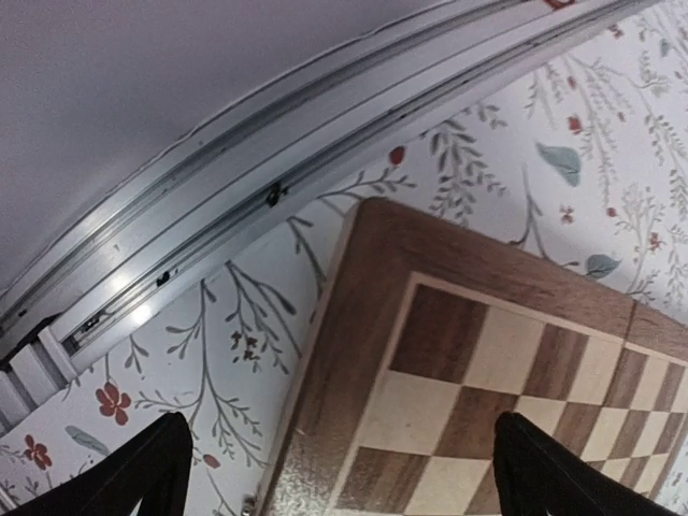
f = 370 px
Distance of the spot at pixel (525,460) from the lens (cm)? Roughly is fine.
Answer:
about 7 centimetres
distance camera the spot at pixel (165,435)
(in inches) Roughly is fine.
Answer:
about 3 inches
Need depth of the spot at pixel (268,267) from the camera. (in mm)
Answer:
about 131 millimetres
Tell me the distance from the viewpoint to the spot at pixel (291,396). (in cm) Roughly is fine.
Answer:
about 13 centimetres
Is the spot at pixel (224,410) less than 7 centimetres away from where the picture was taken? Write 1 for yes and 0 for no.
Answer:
0
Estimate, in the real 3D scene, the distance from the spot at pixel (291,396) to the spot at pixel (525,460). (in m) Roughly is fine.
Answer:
about 0.09 metres
